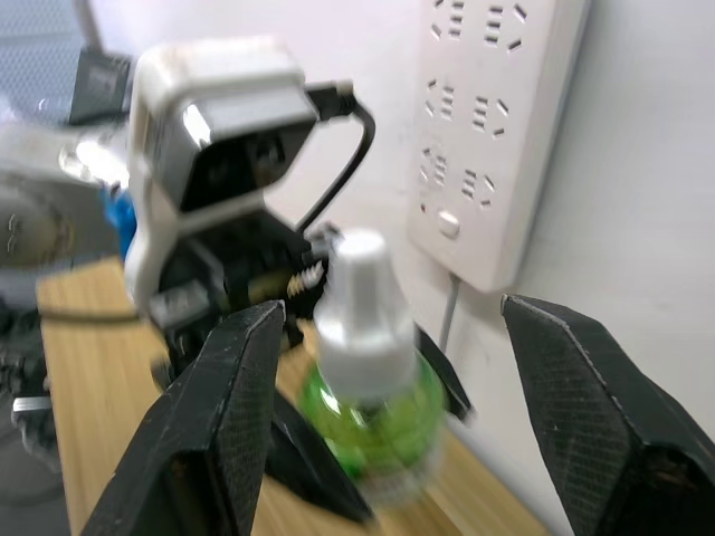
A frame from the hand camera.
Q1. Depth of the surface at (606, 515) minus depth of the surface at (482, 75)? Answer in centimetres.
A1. -18.4 centimetres

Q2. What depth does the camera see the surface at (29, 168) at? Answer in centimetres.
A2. 20.3 centimetres

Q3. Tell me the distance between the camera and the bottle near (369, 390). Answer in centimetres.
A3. 12.6 centimetres

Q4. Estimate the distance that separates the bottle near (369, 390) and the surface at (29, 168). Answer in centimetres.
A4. 19.4 centimetres

